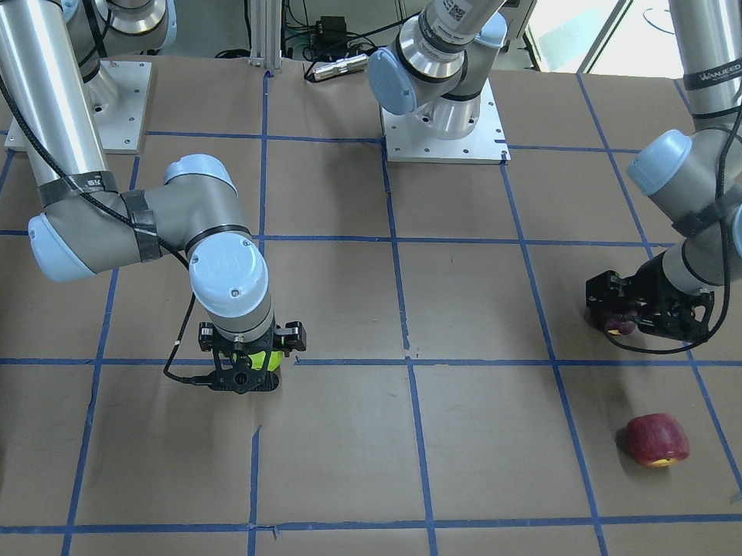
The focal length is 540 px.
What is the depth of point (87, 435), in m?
0.782
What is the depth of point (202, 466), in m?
0.772
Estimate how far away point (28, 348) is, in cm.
84.7
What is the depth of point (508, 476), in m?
0.785
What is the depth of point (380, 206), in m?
1.026
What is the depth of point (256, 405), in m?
0.821
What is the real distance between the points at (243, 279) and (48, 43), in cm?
31.0
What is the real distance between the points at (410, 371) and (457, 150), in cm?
48.6
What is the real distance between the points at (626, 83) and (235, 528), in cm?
124.4
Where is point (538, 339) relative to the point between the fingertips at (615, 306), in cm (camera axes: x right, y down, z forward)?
-12.1, 5.6, 1.5
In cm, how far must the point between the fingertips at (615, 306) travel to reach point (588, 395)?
15.7
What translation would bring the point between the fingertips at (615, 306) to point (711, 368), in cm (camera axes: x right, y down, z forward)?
15.9, 10.3, 0.2
